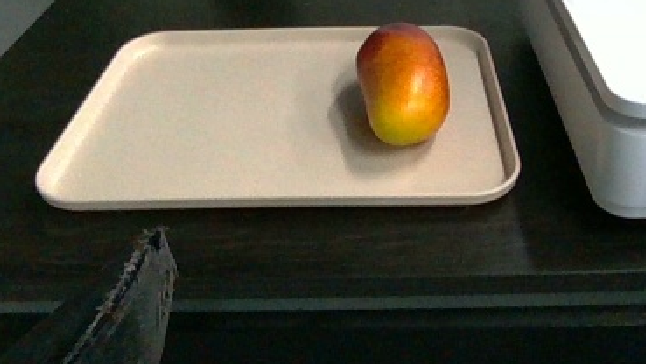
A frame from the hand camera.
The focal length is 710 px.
The separation between the fingertips and the beige tray measures 43.5 centimetres.
In the gripper's forward direction, the gap from the tips to the mango measures 32.1 centimetres.
